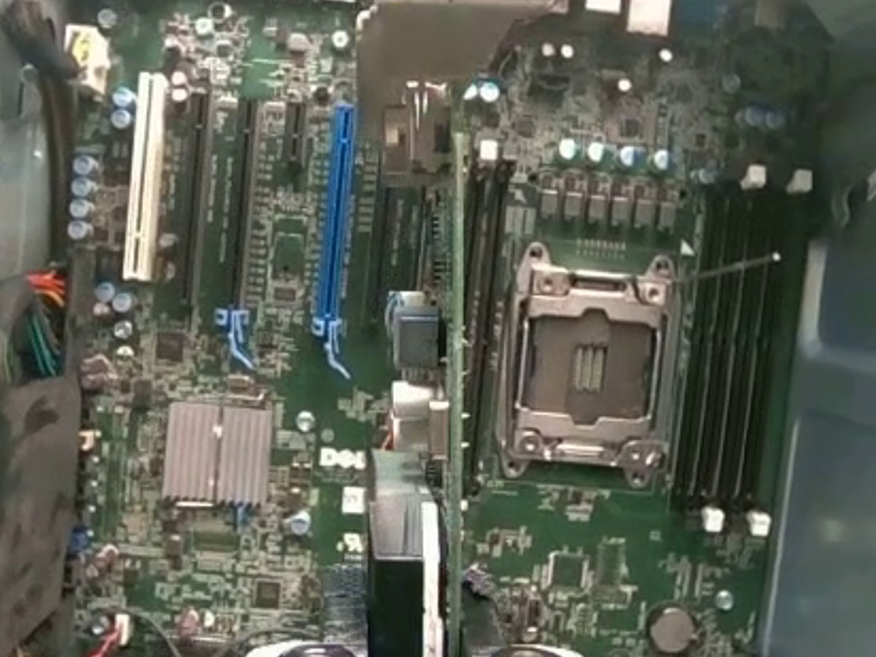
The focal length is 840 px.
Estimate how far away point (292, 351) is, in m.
0.365
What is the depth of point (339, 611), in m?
0.132
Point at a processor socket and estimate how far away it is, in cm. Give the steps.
Pixel: (585, 377)
Endpoints: (579, 461), (595, 273)
Size in pixels = √((595 − 579)² + (461 − 273)²) = 189 px
Actual size ≈ 8.2 cm
Depth = focal length × actual size / size in pixels = 840 × 8.2 / 189 = 36.4 cm
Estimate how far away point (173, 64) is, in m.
0.357
